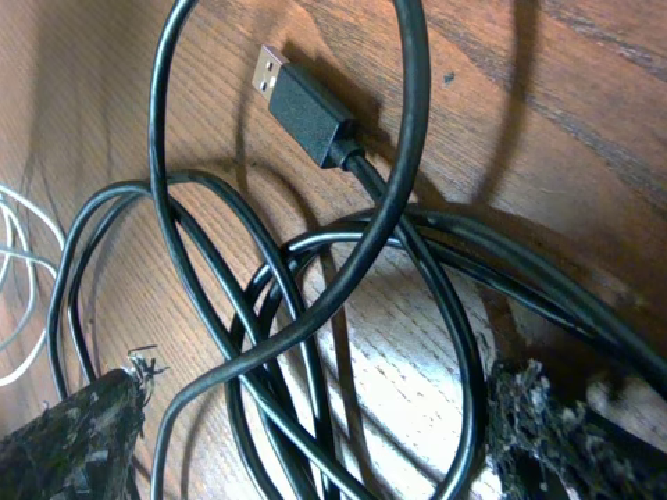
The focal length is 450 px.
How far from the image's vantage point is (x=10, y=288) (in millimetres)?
277

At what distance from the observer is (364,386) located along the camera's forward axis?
120 mm

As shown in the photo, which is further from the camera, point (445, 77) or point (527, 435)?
point (445, 77)

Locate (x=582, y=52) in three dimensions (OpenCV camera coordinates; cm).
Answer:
(4.6, -3.6, 8.5)

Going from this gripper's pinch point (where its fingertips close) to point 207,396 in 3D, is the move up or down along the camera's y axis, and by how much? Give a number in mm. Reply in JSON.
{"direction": "down", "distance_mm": 19}

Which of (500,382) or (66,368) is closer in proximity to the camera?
(500,382)

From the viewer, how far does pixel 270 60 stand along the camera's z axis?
12.5 cm

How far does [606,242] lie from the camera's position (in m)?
0.086

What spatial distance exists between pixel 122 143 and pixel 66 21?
78mm

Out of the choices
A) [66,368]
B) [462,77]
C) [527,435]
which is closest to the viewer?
[527,435]

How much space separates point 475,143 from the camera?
98 mm

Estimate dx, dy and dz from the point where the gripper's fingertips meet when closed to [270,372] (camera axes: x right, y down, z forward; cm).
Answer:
(-1.0, -0.1, 2.7)

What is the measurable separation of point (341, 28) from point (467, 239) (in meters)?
0.063

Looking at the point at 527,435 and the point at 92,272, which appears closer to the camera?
the point at 527,435

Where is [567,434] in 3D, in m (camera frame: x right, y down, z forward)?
(0.034, 0.027, 0.067)

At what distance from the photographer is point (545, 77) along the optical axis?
0.089m

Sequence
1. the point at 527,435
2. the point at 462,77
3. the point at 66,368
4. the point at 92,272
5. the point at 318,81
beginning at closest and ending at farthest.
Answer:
1. the point at 527,435
2. the point at 462,77
3. the point at 318,81
4. the point at 92,272
5. the point at 66,368

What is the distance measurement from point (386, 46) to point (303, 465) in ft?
0.359

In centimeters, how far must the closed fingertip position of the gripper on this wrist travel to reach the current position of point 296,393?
4.0

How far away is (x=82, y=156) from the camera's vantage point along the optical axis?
203mm

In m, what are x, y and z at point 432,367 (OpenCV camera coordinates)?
(0.023, 0.028, 0.108)

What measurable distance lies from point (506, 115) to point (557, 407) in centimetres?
5.6

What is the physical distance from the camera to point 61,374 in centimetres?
23.1

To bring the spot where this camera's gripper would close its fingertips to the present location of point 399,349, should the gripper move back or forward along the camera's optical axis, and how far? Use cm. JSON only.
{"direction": "forward", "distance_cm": 1.8}

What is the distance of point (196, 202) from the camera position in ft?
0.509

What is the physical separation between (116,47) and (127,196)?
6.4 centimetres

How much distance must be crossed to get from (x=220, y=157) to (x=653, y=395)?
126 millimetres
